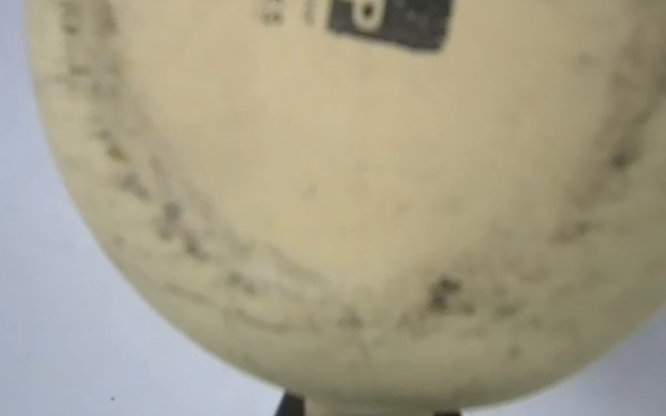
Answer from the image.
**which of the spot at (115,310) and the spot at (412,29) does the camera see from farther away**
spot at (115,310)

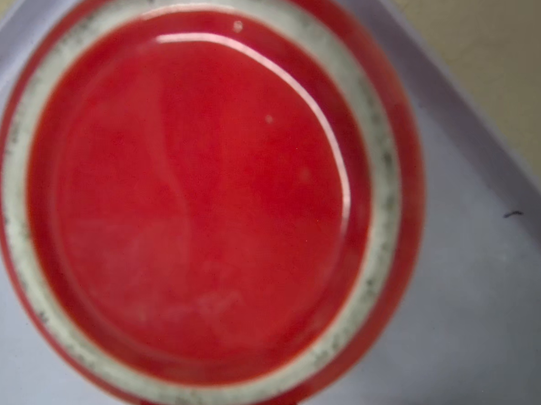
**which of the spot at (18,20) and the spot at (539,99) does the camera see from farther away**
spot at (539,99)

